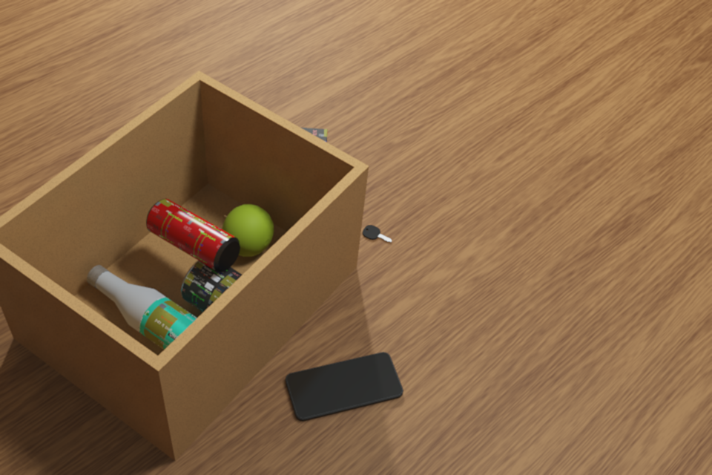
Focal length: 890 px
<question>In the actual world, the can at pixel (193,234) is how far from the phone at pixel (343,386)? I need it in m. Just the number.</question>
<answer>0.29</answer>
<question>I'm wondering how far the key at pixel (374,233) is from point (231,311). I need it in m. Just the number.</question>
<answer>0.40</answer>
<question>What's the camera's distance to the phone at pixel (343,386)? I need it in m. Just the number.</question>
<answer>1.21</answer>
